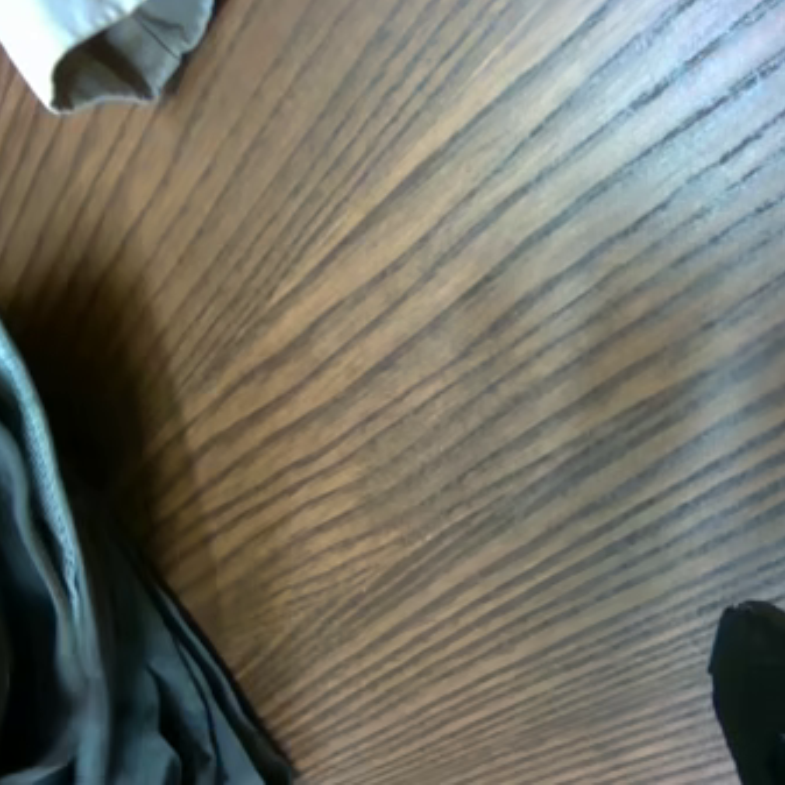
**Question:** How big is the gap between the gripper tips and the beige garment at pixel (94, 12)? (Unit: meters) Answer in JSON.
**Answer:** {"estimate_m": 0.138}

